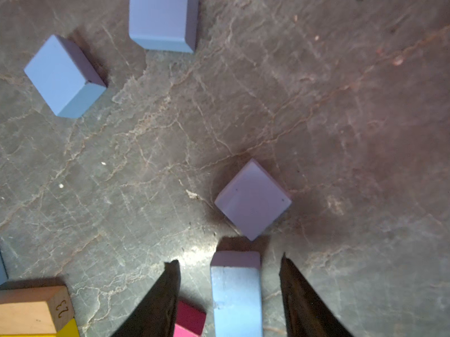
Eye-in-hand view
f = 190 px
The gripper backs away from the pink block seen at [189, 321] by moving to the right.
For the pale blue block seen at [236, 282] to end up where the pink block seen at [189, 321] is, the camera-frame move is 2.9 cm left, 3.1 cm down and 1.4 cm forward.
